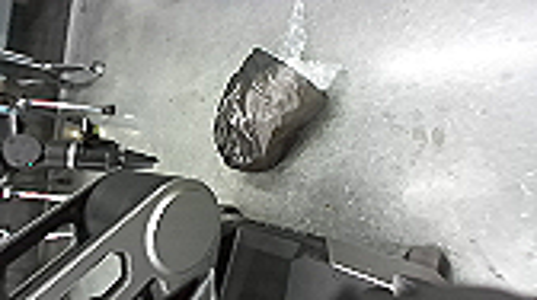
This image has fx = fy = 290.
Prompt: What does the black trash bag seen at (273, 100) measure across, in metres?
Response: 0.230 metres

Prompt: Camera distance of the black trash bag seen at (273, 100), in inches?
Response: 28.2 inches

